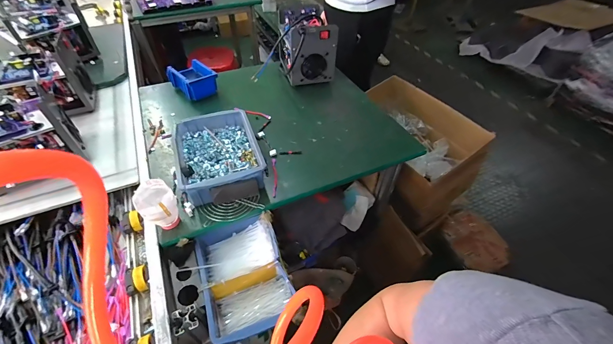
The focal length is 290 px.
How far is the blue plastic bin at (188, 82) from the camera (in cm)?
93.5
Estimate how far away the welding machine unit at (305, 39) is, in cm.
98.5
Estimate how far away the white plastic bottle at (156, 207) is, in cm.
57.0
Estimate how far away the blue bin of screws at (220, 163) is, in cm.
69.8
